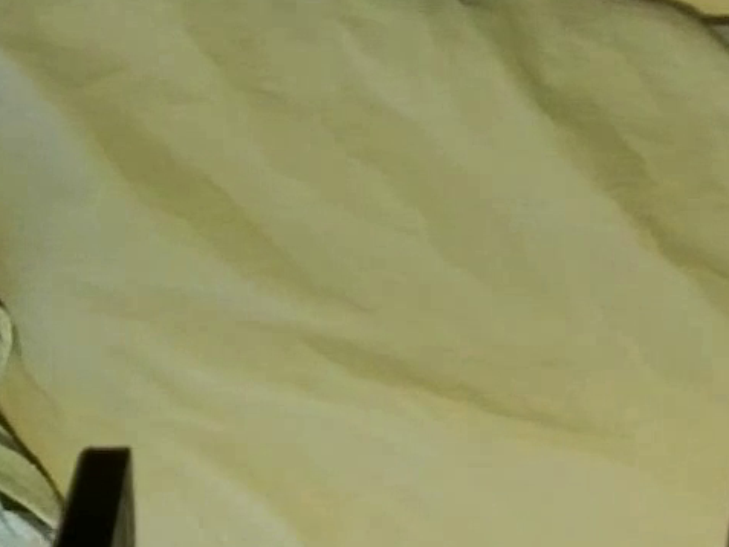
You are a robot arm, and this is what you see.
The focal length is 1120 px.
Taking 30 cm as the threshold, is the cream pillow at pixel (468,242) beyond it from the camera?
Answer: Yes
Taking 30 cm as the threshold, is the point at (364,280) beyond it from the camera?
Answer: Yes
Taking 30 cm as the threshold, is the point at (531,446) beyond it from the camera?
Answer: Yes
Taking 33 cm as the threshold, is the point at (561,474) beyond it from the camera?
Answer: Yes
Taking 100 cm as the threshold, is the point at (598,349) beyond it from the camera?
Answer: No
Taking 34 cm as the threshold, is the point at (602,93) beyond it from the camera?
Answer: Yes
